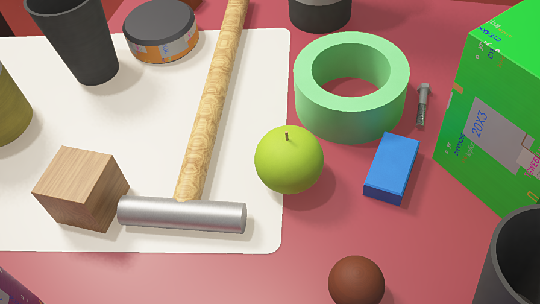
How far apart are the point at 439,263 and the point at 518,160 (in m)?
0.103

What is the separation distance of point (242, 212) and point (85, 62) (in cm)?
25.5

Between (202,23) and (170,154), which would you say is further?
(202,23)

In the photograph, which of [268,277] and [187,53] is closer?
[268,277]

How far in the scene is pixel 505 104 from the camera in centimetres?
35.3

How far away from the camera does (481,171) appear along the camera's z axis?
1.355 feet

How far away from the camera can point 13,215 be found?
467 mm

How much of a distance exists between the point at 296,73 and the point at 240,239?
0.551 ft

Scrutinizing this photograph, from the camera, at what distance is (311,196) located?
17.79 inches

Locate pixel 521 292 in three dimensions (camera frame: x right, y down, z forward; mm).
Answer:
(191, 107, 376)

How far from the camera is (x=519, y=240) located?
1.096 ft

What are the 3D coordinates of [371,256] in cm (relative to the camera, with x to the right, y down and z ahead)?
(8.4, 8.6, 41.2)

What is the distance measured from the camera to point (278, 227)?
43.5 centimetres

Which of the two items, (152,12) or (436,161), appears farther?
(152,12)

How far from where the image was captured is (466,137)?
16.06 inches

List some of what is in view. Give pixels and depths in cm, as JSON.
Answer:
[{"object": "bolt", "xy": [422, 104], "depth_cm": 49.5}, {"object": "hammer", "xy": [198, 153], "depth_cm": 46.1}, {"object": "block", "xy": [391, 168], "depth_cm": 43.9}, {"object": "cube", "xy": [82, 189], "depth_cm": 41.4}]

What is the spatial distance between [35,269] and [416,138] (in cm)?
36.8

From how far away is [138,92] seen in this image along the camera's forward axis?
1.813 feet
